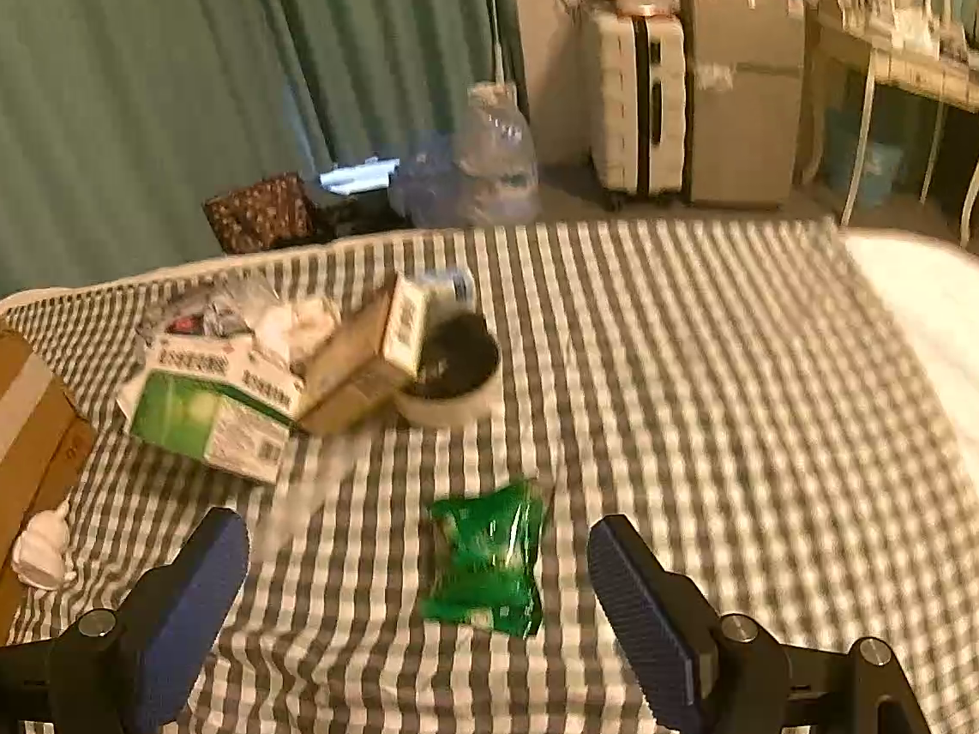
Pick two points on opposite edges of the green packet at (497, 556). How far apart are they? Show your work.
Physical size ≈ 5.5 cm
Endpoints: (434, 553), (538, 558)
Size in the image = √((538 − 434)² + (558 − 553)²) = 104 px
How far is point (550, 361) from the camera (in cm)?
35.8
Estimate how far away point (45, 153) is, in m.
0.785
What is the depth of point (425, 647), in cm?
24.5
